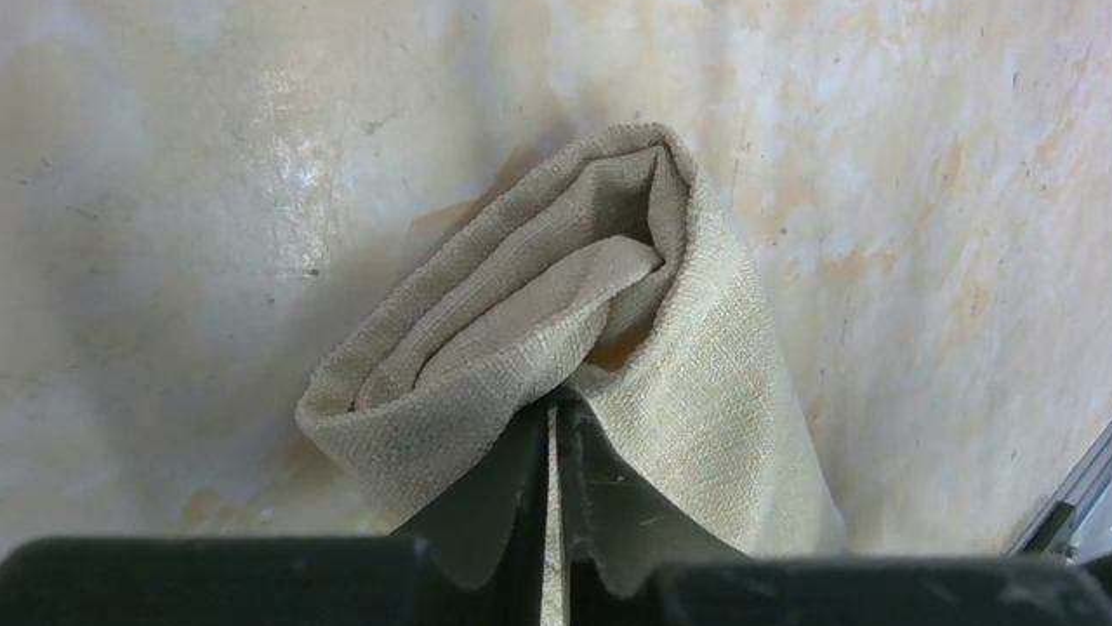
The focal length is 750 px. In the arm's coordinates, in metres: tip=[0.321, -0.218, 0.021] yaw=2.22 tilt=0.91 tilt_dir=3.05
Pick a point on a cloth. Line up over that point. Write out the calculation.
Cloth: at (586, 289)
Going straight down, the gripper lands at: (519, 398)
Error right in the image ≈ -0.006 m (measured in the arm's xy plane; from this camera angle, the point appears right of the landing spot)
Error up in the image ≈ 0.028 m
Image right, in the arm's axes = (cos(yaw), sin(yaw)) = (cos(2.22), sin(2.22)) = (-0.605, 0.797)
Image up, in the arm's axes = (-sin(yaw), cos(yaw)) = (-0.797, -0.605)
Move = error right × image right + error up × image up = -0.006 × (-0.605, 0.797) + 0.028 × (-0.797, -0.605) = (-0.019, -0.022) m
Goal = tip + move = (0.321, -0.218) + (-0.019, -0.022) = (0.302, -0.240) m
Length of the move = √((-0.019)² + (-0.022)²) = 0.029 m
Lined up to begin with (within 0.02 m)? 0.029 ≥ 0.02, so no
